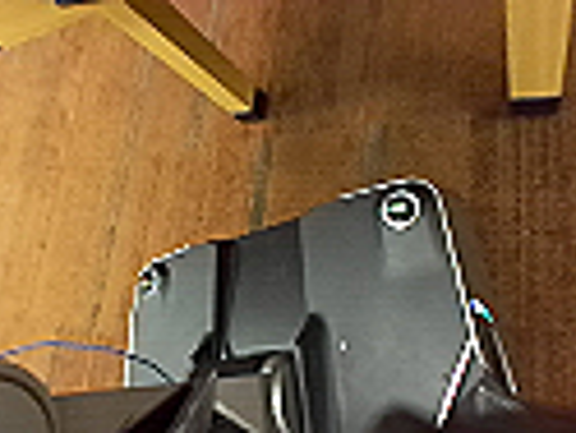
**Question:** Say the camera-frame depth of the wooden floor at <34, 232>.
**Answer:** 1670 mm

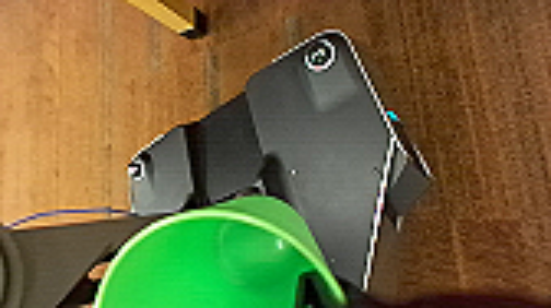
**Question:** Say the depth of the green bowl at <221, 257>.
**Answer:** 180 mm

